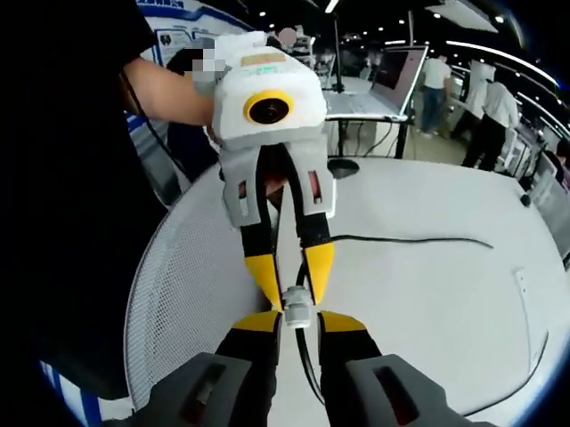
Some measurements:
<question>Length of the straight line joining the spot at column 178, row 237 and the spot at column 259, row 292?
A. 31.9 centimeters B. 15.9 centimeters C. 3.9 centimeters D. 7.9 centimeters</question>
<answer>B</answer>
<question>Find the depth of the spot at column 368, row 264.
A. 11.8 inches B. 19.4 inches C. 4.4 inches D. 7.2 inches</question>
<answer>A</answer>
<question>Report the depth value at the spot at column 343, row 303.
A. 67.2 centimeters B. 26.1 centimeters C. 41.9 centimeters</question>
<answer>B</answer>
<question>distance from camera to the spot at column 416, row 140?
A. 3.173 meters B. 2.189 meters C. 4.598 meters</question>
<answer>B</answer>
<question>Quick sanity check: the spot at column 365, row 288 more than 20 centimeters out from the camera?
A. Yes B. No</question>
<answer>A</answer>
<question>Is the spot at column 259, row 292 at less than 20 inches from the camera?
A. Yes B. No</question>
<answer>A</answer>
